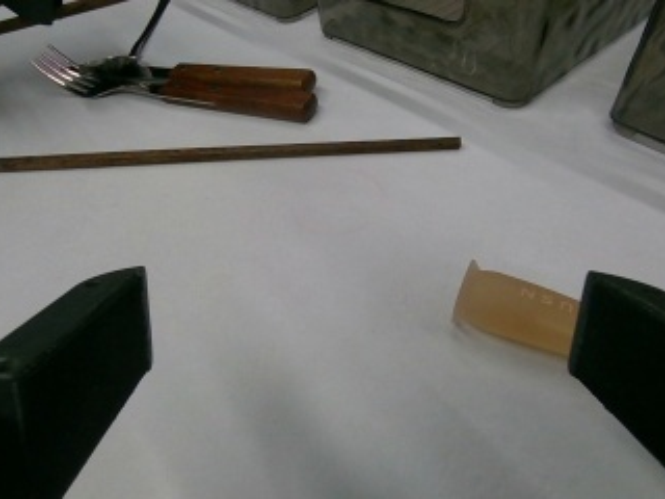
From the lens, pixel [462, 443] is about 0.123 metres away.
From where the picture was taken, pixel [275, 333] is about 0.153 metres away.
The distance of pixel [111, 104] from pixel [275, 333] is about 0.207 metres.
With pixel [36, 246] set to zero depth, pixel [111, 104] sits at 0.075 metres.
